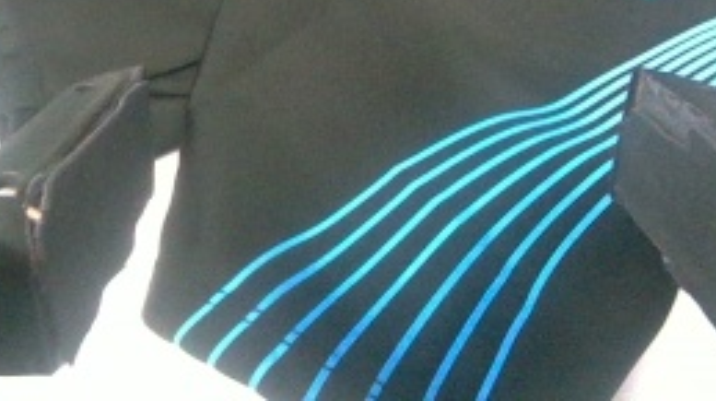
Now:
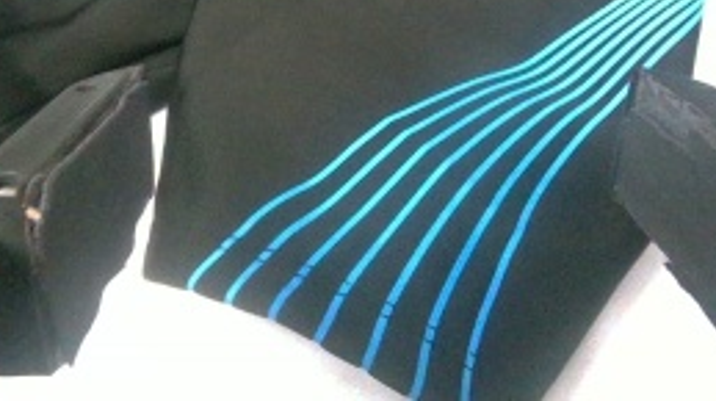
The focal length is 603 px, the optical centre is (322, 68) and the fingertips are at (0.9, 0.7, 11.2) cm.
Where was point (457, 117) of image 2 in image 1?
[477, 162]
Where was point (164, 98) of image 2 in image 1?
[177, 141]
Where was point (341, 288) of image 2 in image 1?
[328, 361]
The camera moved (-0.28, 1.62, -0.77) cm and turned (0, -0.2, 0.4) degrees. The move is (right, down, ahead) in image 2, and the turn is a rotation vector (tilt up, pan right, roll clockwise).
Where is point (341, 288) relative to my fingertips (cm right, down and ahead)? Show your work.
Same point in image 1: (328, 361)
Lens distortion: small
With the camera's turn undone = (328, 361) rotated by (0, 0.2, -0.4) degrees = (332, 361)
Shift in y = 361 - 288 = 73 px
Pixels from centre = 361 - 68 = 293 px
Depth = (focal length * move down - pixels from centre * move ahead) / shift = (603 * 1.62 - 293 * (-0.77)) / 73 = (976.86 - (-225.61)) / 73 = 1202.47 / 73 = 16.5 cm
Right of the camera = (x - centre x) * depth / focal length = (341 - 322) * 16.5 / 603 = 0.5 cm
Down from the camera = (y - centre y) * depth / focal length = (288 - 68) * 16.5 / 603 = 6.0 cm
Offset = (right, down, depth) - fingertips = (0.5, 6.0, 16.5) - (0.9, 0.7, 11.2) = (-0.4, 5.3, 5.3) cm
If I closed now, would that point be between the fingertips? no
